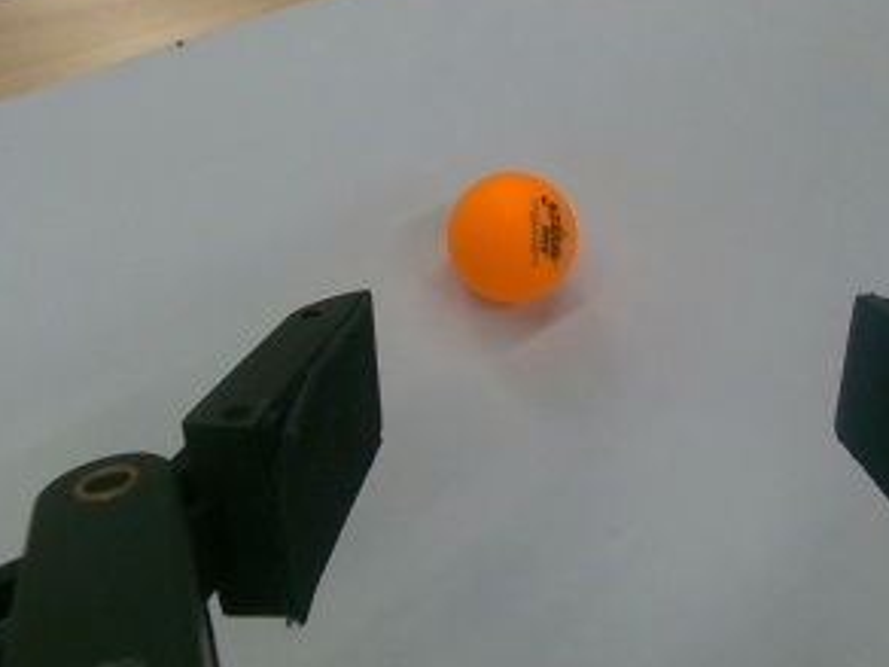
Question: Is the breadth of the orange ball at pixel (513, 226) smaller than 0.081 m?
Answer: yes

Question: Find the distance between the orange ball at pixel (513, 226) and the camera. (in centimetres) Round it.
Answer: about 19 cm

